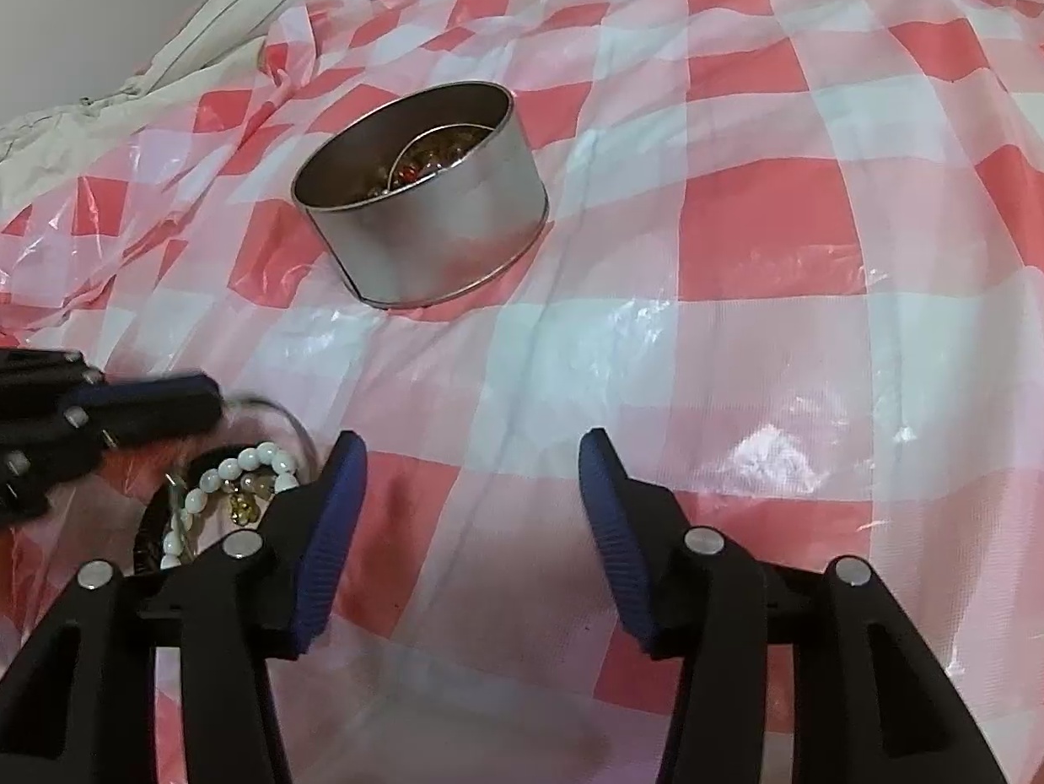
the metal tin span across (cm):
8
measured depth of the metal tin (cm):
18
